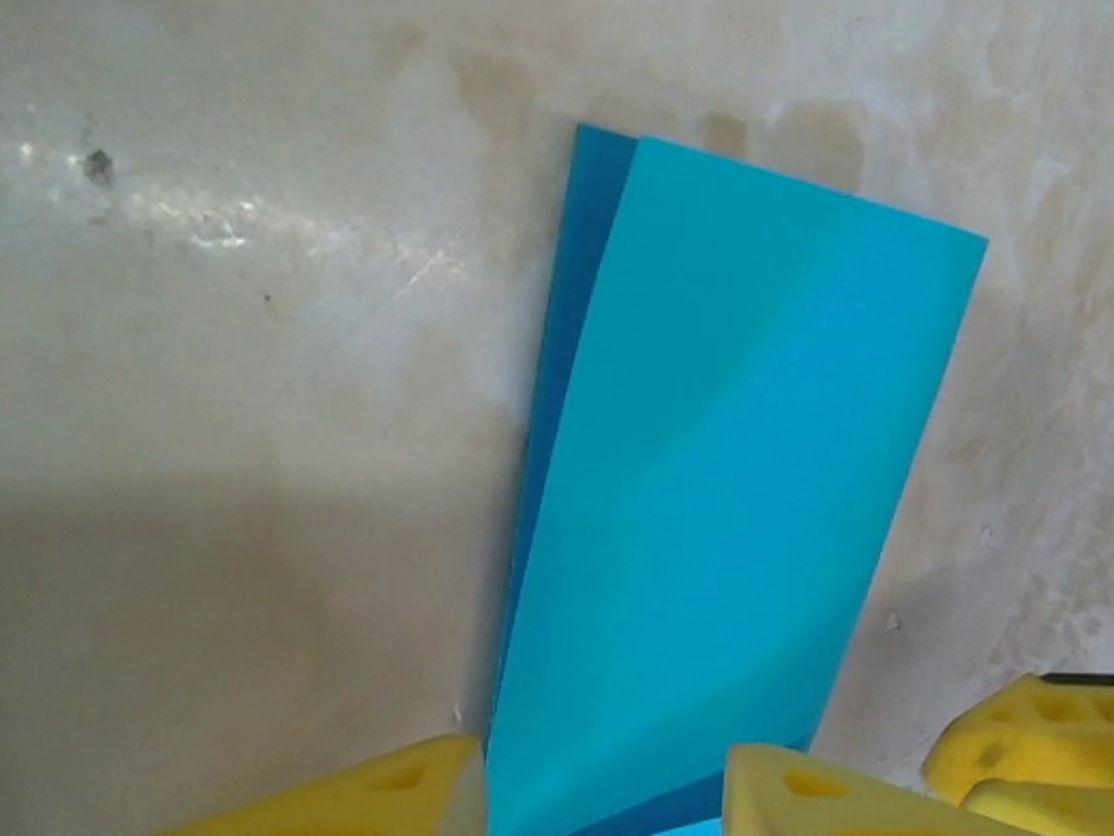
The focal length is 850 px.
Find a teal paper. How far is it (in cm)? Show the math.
Position in the image: (772, 322)
Endpoints: (617, 814), (812, 188)
Apparent size = √((812 − 617)² + (814 − 188)²) = 656 px
True size ≈ 10.0 cm
Distance = focal length × true size ÷ apparent size = 850 × 10.0 ÷ 656 = 13.0 cm
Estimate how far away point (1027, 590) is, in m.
0.301
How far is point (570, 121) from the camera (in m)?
0.088
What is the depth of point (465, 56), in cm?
7.7
